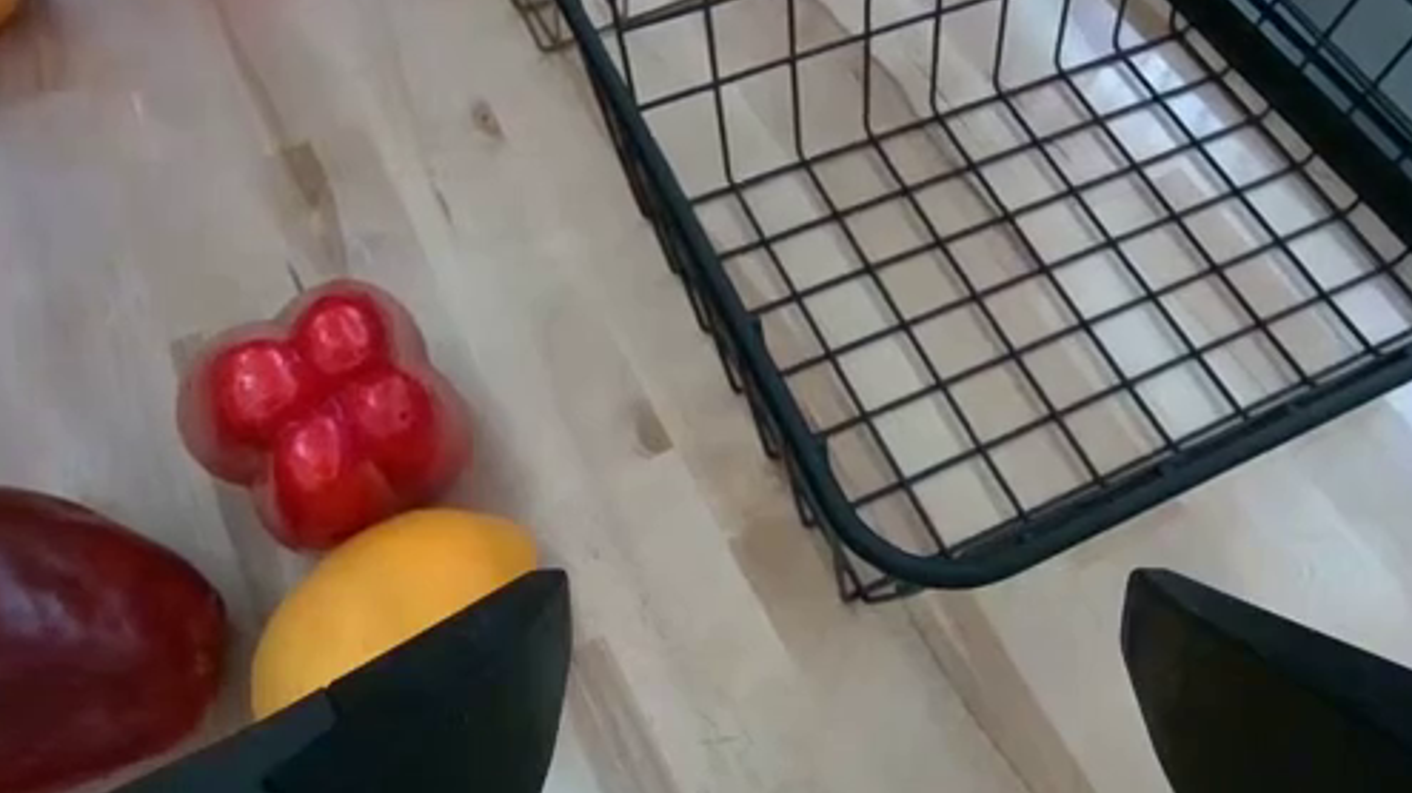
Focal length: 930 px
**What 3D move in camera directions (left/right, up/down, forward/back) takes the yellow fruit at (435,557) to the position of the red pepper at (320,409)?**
left 1.0 inches; up 1.4 inches; back 0.2 inches

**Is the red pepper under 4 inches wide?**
yes

